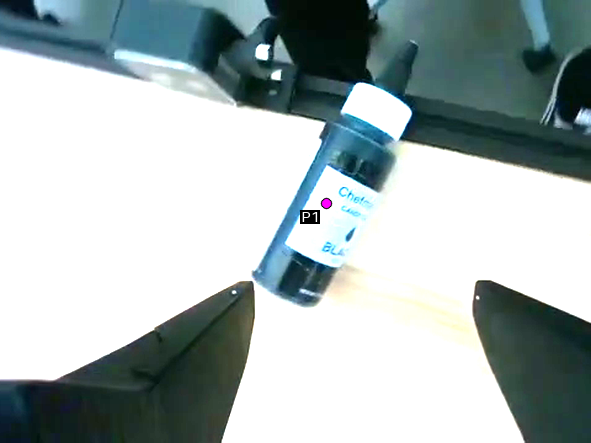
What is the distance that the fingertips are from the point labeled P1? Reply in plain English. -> Right now, the point labeled P1 is 5.4 cm from the gripper tips.
